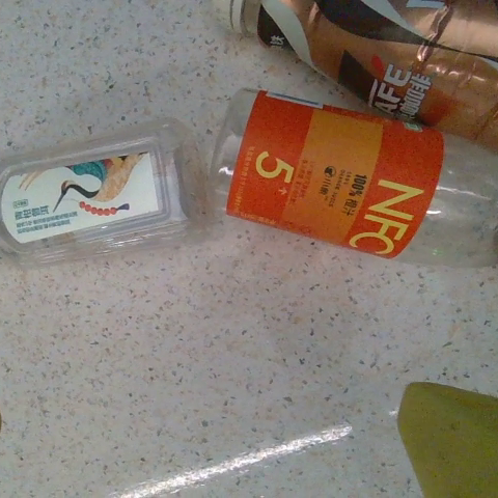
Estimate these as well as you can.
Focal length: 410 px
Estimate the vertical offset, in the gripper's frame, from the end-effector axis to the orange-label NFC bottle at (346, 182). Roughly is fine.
3 centimeters up
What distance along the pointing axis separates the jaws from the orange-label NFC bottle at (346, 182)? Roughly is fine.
~8 centimeters
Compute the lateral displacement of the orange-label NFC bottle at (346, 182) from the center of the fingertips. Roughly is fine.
6 centimeters right
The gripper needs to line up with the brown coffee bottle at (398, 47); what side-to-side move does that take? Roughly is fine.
8 centimeters right
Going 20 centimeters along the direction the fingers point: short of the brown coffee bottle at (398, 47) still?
no
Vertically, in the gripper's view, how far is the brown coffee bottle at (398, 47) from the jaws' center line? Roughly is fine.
7 centimeters up
